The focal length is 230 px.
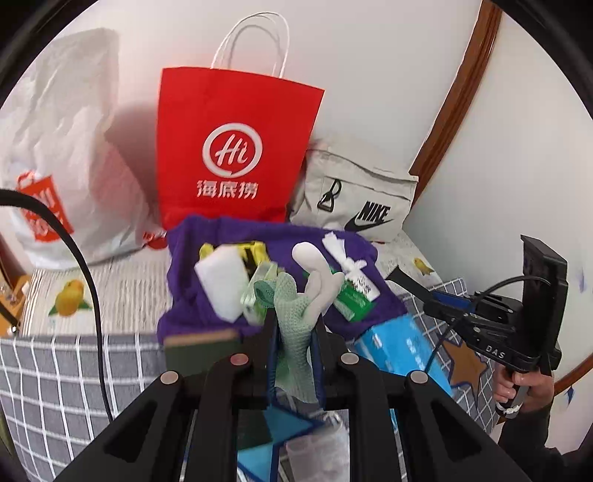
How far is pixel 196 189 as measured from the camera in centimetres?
32.1

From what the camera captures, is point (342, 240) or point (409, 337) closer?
point (409, 337)

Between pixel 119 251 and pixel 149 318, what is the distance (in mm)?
119

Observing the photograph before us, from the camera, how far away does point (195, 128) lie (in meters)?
0.250

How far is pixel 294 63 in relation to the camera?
1.018ft

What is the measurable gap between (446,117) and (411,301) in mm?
578

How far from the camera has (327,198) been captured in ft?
1.366

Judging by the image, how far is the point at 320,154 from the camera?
389 mm

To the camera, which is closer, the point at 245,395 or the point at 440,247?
the point at 245,395

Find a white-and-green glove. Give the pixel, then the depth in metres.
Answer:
[297,319], 0.113 metres

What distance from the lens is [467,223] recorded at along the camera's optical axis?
1.767 ft

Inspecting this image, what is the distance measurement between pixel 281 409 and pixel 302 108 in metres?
0.391

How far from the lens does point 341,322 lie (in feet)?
1.081

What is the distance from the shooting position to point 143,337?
216mm

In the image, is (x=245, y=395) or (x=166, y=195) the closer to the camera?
(x=245, y=395)

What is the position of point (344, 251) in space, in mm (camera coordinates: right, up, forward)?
(97, 11, 421)

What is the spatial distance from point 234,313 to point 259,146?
0.232 metres

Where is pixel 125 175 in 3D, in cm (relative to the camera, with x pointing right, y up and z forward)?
(-23.4, 11.5, 24.1)
